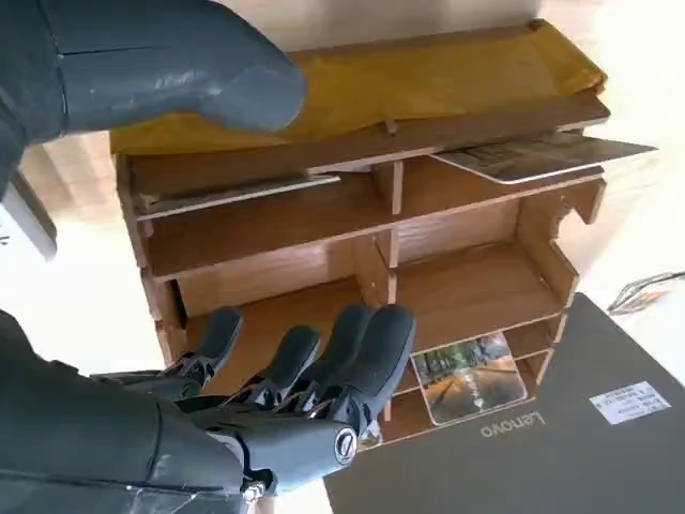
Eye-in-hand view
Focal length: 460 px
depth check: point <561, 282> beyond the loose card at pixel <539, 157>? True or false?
True
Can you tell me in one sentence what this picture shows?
Dark robotic fingers reach over a small brown wooden shelf unit with several compartments holding picture cards, beside a grey Lenovo device.
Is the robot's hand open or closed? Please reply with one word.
Open
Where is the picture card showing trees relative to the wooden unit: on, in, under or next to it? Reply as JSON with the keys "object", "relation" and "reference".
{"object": "picture card showing trees", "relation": "in", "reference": "wooden unit"}
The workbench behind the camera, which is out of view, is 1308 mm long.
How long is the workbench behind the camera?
1308 mm long
